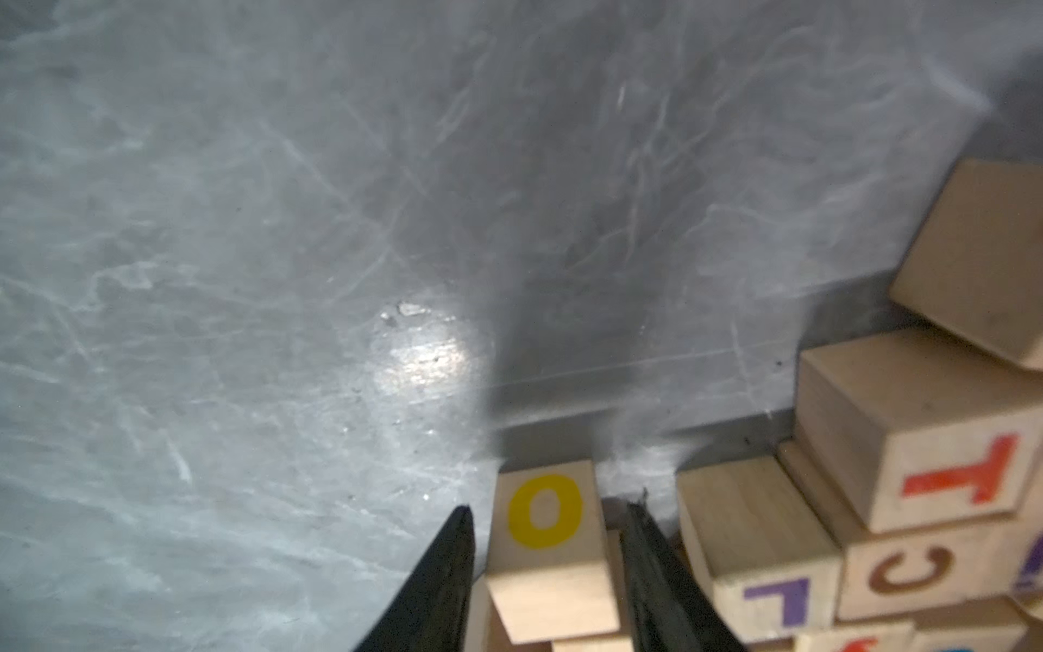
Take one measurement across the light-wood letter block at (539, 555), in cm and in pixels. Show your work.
Physical size ≈ 3.0 cm
Edge pixels: (487, 564), (606, 544)
Size in the image = √((606 − 487)² + (564 − 544)²) = 121 px
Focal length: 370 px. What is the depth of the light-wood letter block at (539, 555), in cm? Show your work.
Depth = focal length × physical size ÷ size in the image = 370 × 3.0 ÷ 121 = 9.2 cm
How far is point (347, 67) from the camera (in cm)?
6.9
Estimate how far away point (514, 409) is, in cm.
10.2
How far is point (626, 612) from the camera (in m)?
0.10
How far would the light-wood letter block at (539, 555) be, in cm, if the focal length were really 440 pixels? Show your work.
Depth = focal length × physical size ÷ size in the image = 440 × 3.0 ÷ 121 = 10.9 cm
